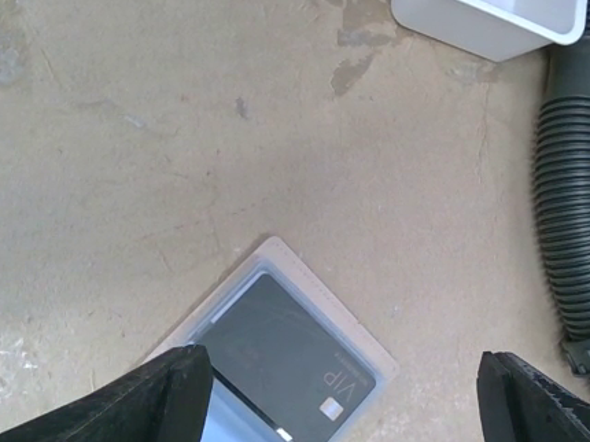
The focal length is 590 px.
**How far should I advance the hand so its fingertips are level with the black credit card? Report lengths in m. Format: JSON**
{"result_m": 0.082}

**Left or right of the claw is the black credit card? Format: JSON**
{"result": "left"}

